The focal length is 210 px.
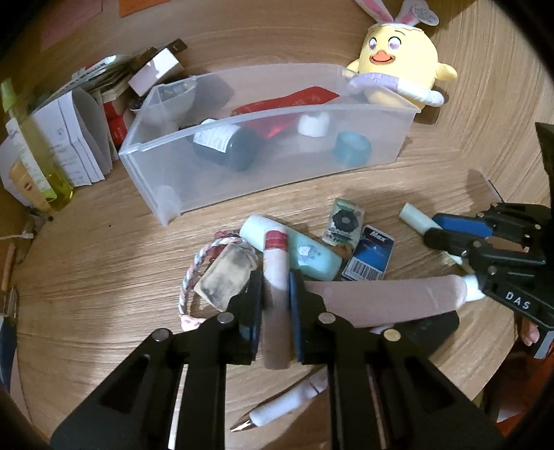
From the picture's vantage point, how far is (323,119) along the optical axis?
0.454 feet

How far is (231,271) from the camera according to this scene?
125 millimetres

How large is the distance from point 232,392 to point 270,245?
3.70 inches

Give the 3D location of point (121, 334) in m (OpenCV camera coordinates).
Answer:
(-0.112, 0.079, 0.107)

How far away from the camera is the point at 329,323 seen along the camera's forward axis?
0.074 meters

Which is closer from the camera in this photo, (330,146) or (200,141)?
(200,141)

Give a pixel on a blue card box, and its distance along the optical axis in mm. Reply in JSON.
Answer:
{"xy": [370, 260], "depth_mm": 136}

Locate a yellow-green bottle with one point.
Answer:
(37,156)

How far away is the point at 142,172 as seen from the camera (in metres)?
0.117

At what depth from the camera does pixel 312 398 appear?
9.0cm

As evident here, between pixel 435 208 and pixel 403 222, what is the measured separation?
54 millimetres

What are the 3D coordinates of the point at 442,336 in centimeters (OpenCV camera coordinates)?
(10.2, 6.9, 8.8)

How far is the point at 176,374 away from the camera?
59mm

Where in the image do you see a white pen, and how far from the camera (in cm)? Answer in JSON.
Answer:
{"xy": [284, 405], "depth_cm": 8.2}

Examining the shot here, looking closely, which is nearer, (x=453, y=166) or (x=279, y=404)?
(x=279, y=404)

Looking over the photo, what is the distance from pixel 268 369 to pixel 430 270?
0.457ft

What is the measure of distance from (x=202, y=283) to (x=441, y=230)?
0.176 m

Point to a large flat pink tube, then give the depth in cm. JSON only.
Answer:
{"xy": [381, 299], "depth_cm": 11.2}

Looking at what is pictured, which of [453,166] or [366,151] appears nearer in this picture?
[366,151]

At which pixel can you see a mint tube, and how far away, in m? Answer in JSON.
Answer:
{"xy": [312, 258], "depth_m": 0.132}

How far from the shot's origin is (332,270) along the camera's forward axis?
0.424 ft

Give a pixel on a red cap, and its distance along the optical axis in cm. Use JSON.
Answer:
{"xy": [275, 273], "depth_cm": 11.5}

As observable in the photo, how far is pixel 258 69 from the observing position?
21.5cm
